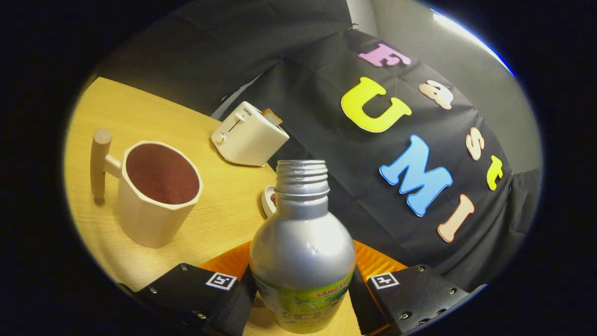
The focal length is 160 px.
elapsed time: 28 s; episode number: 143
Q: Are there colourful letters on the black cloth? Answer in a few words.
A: Yes, there are.
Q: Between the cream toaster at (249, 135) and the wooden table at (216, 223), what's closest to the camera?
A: the wooden table
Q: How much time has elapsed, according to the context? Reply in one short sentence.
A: The elapsed time is 28 s.
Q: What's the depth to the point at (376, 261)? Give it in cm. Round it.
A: 9 cm
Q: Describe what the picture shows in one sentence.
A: A silver bottle sits between the gripper's orange fingers on a wooden table, with a white mug and a toaster nearby and colourful letters on a black cloth behind.
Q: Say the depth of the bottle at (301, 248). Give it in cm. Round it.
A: 7 cm
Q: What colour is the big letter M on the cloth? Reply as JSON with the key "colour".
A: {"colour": "blue"}
